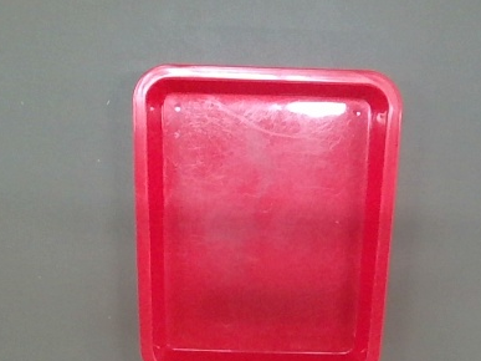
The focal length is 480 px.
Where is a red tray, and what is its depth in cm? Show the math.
Position in the image: (265, 173)
Edges: (137, 221), (390, 229)
Size in the image = √((390 − 137)² + (229 − 221)²) = 253 px
True size ≈ 26.3 cm
Depth = focal length × true size ÷ size in the image = 480 × 26.3 ÷ 253 = 49.9 cm
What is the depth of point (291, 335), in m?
0.554
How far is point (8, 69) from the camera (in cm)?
48.8
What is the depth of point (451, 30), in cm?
48.1
